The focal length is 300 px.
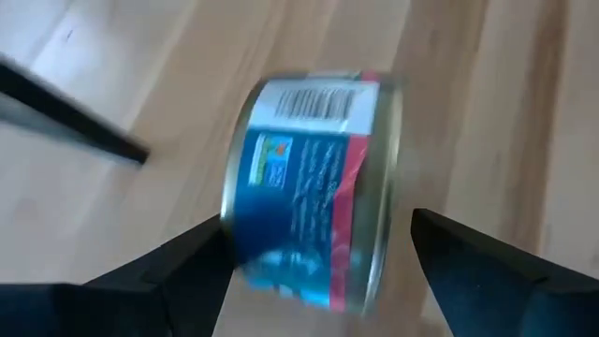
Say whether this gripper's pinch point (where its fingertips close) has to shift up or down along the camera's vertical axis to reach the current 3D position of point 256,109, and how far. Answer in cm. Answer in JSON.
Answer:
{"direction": "up", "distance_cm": 3.8}

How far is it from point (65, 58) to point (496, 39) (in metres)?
0.27

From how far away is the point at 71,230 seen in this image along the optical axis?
6.40 inches

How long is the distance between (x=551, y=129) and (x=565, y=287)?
0.14 m

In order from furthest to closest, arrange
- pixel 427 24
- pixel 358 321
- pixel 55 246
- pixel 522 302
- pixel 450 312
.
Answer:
pixel 427 24 > pixel 55 246 > pixel 358 321 > pixel 450 312 > pixel 522 302

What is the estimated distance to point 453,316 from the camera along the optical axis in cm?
8.4

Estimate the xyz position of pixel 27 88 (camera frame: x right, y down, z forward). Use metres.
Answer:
(-0.092, -0.028, 0.101)

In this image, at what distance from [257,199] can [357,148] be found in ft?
0.10

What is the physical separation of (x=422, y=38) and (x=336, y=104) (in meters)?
0.12

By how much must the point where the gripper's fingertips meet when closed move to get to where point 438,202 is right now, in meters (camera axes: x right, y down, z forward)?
(0.058, -0.003, 0.041)

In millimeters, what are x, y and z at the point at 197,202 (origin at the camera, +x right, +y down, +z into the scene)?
(-56, 17, 161)

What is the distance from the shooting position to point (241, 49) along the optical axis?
18.7 centimetres

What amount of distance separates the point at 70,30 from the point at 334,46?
0.18 m

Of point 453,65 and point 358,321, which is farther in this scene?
point 453,65

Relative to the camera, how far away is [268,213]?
0.09m

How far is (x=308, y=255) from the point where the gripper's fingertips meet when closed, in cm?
2.8

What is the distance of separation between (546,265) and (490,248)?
1.1 centimetres

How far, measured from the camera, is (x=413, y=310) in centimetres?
13.8

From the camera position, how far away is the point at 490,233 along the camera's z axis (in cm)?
14.4

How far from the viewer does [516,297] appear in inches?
2.45

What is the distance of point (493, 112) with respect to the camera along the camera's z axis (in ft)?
0.53

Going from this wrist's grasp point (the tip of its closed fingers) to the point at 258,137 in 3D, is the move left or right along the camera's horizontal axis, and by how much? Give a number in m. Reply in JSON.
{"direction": "left", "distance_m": 0.023}

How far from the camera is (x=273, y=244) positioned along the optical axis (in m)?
0.09

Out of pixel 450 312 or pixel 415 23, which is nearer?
pixel 450 312

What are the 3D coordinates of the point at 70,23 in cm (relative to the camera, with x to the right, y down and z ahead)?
(-15.8, -10.1, 20.5)

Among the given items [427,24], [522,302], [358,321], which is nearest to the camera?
[522,302]

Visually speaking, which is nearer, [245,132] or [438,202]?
[245,132]
